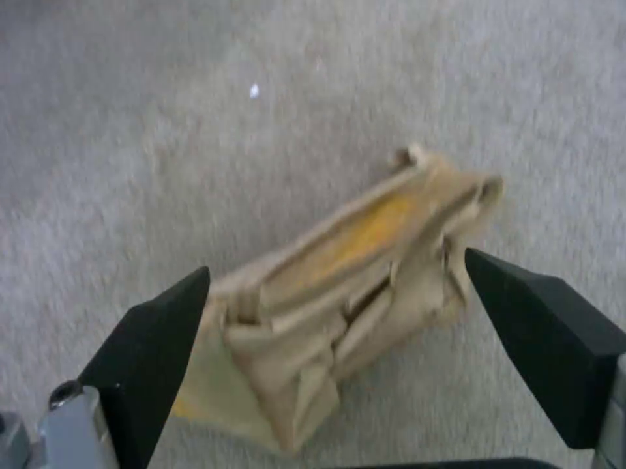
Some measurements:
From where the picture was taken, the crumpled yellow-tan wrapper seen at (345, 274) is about 15.4cm away.
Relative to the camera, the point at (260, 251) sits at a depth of 19.8cm.
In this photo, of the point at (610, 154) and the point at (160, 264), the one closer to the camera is the point at (160, 264).
